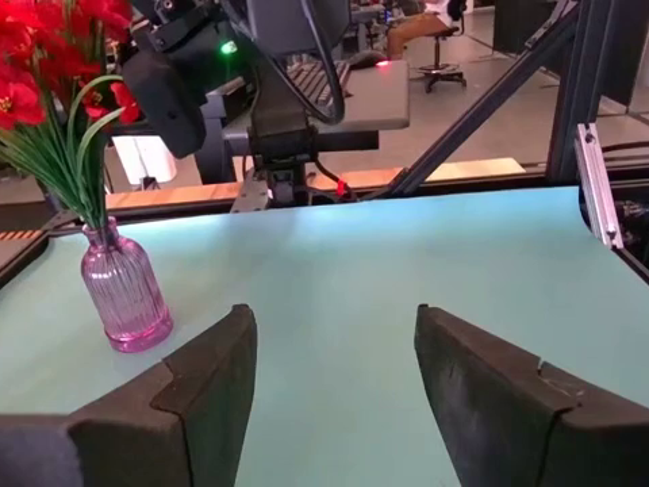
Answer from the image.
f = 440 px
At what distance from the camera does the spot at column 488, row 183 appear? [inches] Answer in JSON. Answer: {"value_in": 24.8}
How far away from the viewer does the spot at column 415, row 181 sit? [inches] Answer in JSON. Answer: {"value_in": 23.8}
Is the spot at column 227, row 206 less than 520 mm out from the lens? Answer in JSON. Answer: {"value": false}
